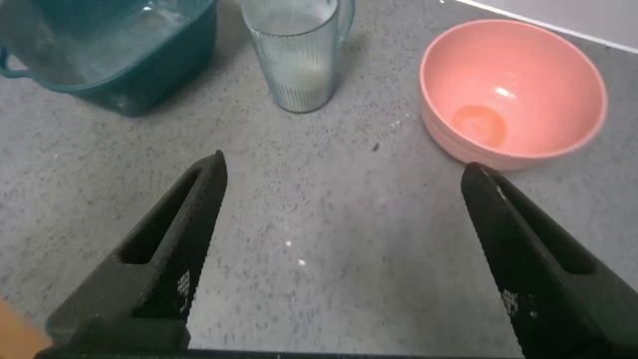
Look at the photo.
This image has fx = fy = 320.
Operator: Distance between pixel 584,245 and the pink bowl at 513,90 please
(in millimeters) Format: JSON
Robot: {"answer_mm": 159}
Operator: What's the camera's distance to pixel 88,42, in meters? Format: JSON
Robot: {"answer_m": 0.400}
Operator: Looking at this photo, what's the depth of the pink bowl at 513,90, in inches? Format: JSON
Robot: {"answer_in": 12.8}
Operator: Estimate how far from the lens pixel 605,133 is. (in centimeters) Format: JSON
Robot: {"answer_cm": 32.6}
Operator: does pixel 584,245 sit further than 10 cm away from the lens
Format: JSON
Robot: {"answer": true}
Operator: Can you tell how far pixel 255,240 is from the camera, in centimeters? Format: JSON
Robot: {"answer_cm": 29.7}
